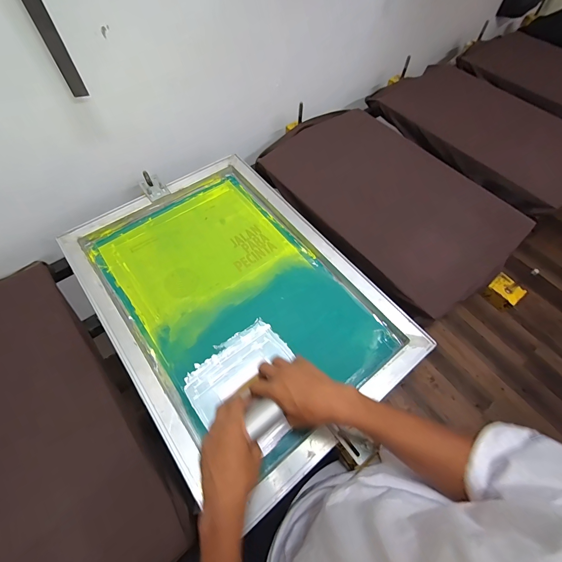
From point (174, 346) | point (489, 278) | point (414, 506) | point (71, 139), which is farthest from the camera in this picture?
point (71, 139)

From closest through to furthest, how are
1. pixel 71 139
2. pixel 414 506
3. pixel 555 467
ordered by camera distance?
pixel 555 467 < pixel 414 506 < pixel 71 139

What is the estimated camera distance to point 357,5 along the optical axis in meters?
0.906

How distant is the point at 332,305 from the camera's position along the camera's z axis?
0.613 metres

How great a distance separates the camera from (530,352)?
1489mm

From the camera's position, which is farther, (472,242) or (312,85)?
(312,85)

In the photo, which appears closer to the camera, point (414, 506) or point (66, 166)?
point (414, 506)

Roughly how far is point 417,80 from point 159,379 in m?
1.386

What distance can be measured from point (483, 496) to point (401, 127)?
0.978 meters

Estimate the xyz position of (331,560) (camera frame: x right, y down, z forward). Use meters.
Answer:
(0.052, 0.288, 0.305)

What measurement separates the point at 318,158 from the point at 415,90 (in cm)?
60.0

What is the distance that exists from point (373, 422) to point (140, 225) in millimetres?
638

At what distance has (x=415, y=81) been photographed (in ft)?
3.875

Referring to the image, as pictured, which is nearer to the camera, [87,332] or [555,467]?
[555,467]

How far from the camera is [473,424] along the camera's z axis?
1287 mm

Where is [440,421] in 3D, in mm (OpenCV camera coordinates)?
(698, 618, 1298)

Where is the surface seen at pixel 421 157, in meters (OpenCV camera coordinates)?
(0.387, -0.340, 0.813)

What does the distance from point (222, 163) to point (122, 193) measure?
336 mm

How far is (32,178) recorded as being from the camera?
0.726 metres

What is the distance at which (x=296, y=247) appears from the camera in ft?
2.221

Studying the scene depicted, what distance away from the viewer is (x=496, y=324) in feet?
5.041

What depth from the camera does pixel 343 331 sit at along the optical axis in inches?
23.08

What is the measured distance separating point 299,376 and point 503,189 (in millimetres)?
839
